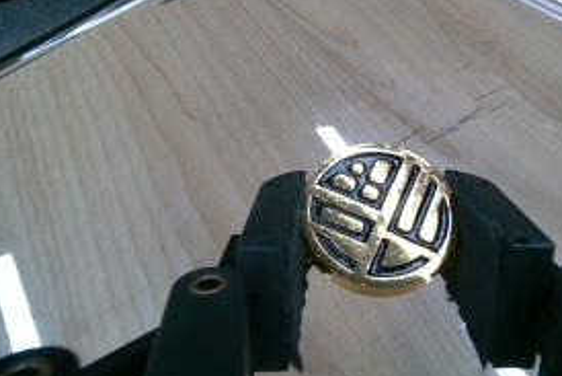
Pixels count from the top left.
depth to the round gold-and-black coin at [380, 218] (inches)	3.6
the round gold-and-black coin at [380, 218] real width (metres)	0.030
